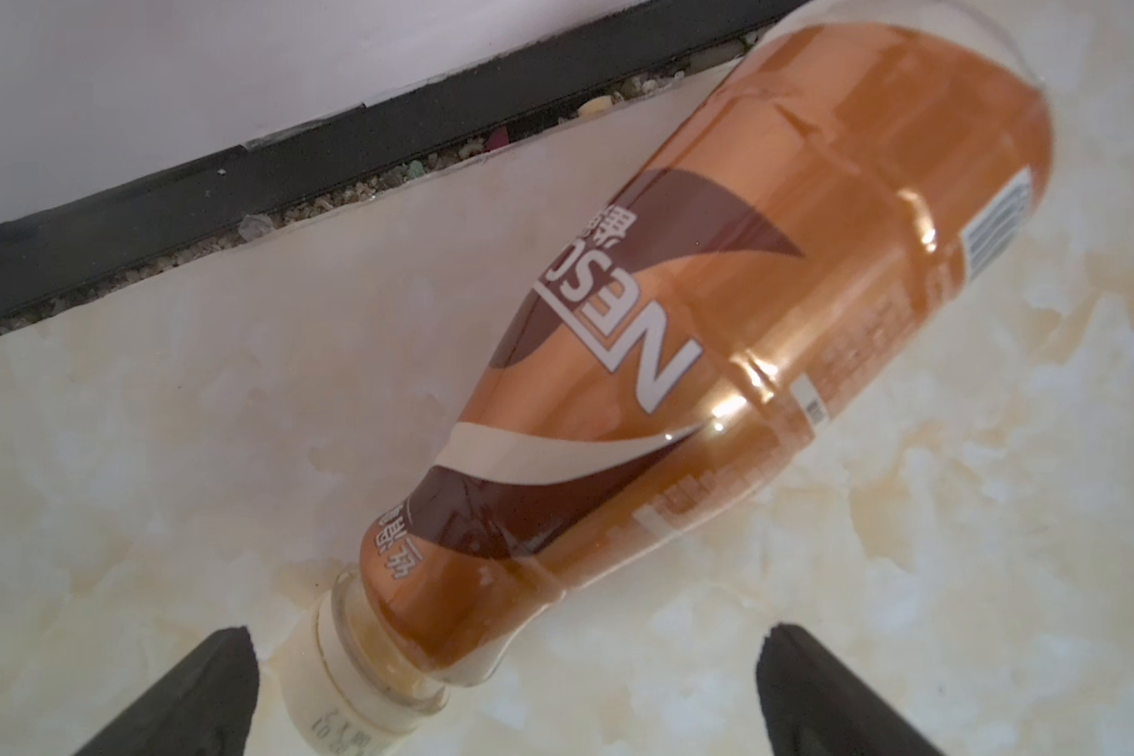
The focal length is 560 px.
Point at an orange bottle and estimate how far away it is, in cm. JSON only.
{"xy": [731, 319], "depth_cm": 8.8}
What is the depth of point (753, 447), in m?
0.091
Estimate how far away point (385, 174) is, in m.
0.168
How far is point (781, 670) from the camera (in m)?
0.095
